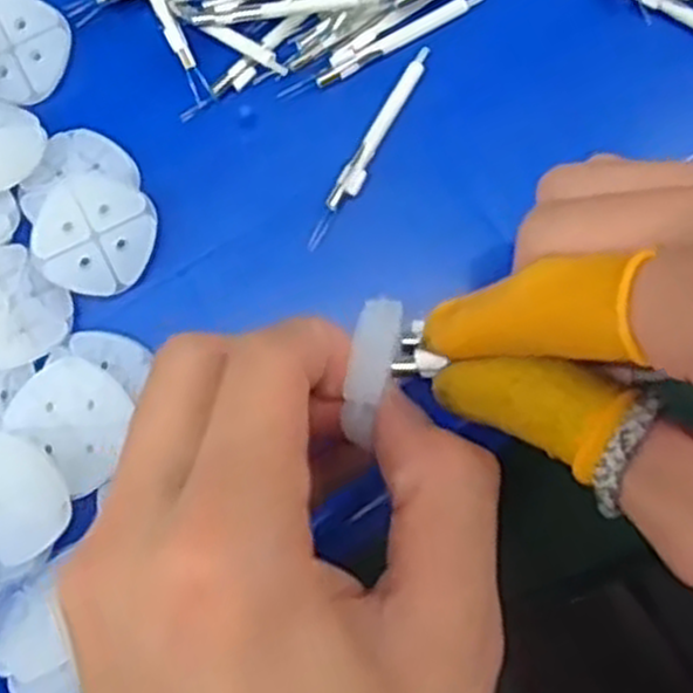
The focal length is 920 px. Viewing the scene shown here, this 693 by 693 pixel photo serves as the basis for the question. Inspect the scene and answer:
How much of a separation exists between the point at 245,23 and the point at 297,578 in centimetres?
18.5

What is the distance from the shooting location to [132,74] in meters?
0.29

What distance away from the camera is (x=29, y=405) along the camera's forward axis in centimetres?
26.1

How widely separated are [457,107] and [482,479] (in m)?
0.13

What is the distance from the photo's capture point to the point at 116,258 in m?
0.27

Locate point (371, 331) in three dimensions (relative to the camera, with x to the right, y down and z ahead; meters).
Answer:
(0.006, -0.004, 0.224)

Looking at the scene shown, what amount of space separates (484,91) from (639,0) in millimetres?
58

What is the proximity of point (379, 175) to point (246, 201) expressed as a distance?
1.68 inches

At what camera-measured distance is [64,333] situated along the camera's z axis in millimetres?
271

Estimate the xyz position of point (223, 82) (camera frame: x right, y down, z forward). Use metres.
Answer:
(-0.040, -0.085, 0.285)

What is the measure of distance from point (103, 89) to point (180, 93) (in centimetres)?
2.6

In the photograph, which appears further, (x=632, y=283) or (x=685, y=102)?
(x=685, y=102)

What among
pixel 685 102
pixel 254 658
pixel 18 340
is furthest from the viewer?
pixel 685 102

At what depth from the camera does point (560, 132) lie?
0.29m

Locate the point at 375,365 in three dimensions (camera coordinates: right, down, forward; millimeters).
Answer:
(6, 4, 221)

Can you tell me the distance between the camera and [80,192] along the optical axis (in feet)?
0.86

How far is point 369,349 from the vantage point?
22.2 cm

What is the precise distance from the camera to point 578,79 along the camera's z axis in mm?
289

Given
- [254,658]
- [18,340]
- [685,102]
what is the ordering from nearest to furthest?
[254,658], [18,340], [685,102]

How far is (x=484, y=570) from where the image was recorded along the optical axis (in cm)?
19.8

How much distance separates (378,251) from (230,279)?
1.82 inches

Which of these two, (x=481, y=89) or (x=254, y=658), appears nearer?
(x=254, y=658)

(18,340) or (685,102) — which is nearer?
(18,340)
